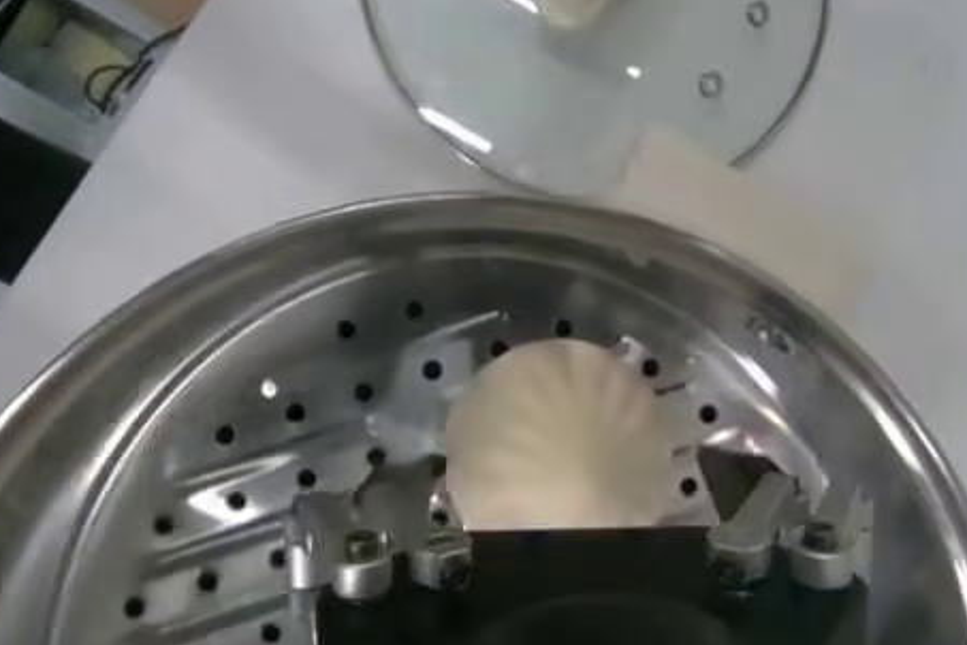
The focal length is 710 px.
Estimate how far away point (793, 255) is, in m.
0.43
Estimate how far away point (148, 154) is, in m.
0.38
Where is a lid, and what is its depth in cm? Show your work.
Location: (536, 90)
Opposite edges: (381, 52), (816, 52)
Size in pixels = 816 - 381 = 435 px
True size ≈ 26.3 cm
Distance from the camera = focal length · true size / size in pixels = 710 · 26.3 / 435 = 42.9 cm
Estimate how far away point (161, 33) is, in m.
0.90
